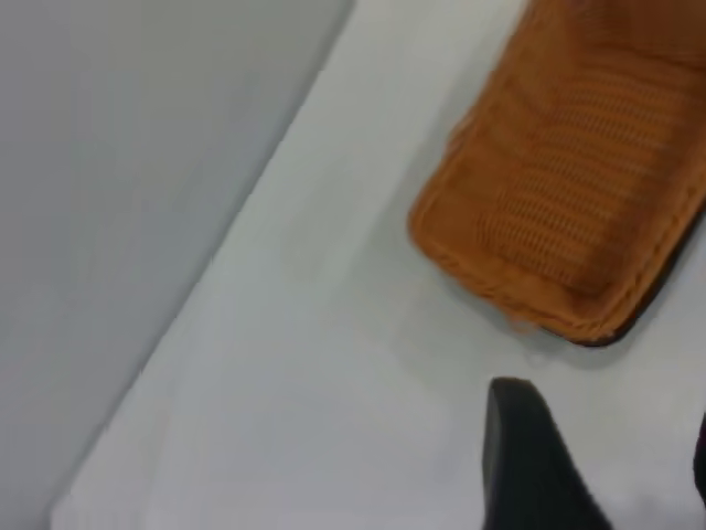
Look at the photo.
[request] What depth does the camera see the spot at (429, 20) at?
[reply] Its depth is about 779 millimetres.
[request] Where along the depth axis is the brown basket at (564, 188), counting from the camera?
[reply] I'd say 584 millimetres.
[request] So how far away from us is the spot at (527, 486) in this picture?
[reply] It's about 90 millimetres away.
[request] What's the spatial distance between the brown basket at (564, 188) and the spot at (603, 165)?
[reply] About 37 millimetres apart.
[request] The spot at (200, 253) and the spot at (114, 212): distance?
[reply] approx 140 millimetres
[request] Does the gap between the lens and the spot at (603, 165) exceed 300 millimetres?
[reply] Yes
